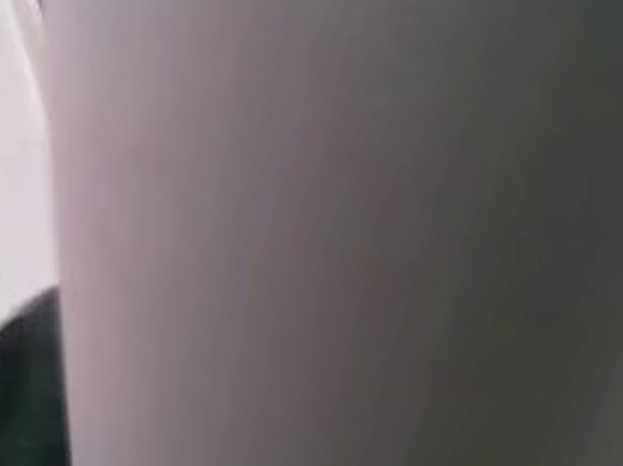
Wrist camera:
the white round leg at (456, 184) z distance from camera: 5 centimeters
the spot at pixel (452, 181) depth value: 5 centimeters
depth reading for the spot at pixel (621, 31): 4 centimeters
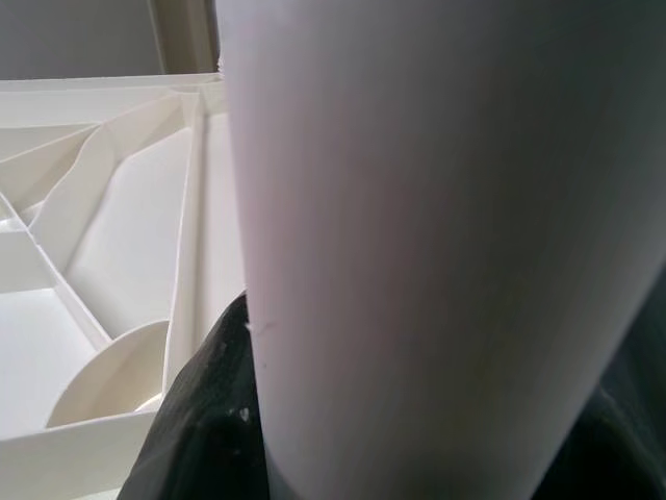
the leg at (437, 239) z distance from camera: 5 centimeters
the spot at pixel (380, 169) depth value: 5 centimeters
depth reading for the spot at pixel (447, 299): 5 centimeters
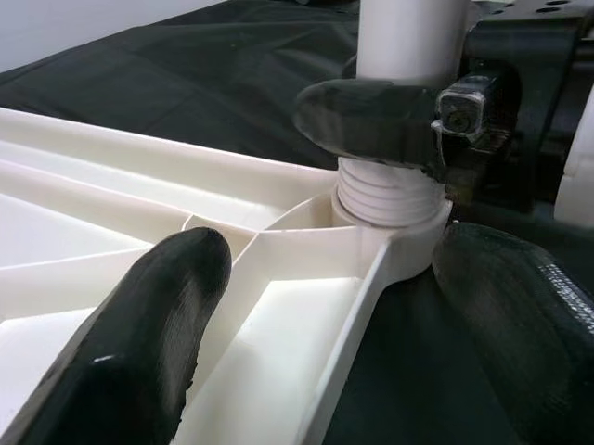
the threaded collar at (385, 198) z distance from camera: 14 centimeters
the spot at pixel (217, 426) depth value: 12 centimeters
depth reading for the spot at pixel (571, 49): 9 centimeters
